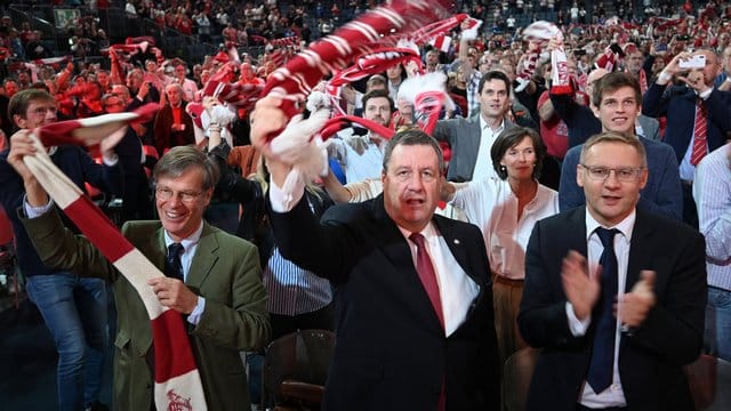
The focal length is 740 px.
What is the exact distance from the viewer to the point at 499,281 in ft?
10.9

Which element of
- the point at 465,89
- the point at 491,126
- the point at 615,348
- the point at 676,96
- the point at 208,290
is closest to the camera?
the point at 615,348

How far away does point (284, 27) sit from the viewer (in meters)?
22.1

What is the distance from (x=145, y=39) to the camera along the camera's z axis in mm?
15820

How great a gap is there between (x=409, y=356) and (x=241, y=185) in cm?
184

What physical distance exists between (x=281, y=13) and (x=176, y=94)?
17093 mm

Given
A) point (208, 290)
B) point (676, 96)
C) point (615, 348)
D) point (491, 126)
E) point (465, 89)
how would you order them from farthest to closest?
point (465, 89), point (676, 96), point (491, 126), point (208, 290), point (615, 348)

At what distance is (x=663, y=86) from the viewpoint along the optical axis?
5.25 m

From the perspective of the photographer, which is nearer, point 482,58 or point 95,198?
point 95,198

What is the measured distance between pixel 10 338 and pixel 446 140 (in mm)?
3373

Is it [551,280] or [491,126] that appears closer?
[551,280]

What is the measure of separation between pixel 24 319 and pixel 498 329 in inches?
154

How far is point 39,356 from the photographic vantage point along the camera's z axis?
16.1 ft

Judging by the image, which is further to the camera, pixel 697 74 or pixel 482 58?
pixel 482 58

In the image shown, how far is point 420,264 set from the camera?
2205 millimetres

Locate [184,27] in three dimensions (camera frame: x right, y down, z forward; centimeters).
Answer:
(-484, -475, 1969)

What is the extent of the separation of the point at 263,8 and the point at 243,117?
17.8 m

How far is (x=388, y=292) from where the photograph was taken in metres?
2.14

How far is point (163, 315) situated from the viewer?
2.40m

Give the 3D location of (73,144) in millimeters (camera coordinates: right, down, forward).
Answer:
(-999, -209, 2521)

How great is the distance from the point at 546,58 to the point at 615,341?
17.8 feet

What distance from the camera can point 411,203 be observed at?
7.14ft

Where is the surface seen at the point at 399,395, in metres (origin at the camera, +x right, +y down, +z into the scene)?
(0.10, 0.54, 2.08)
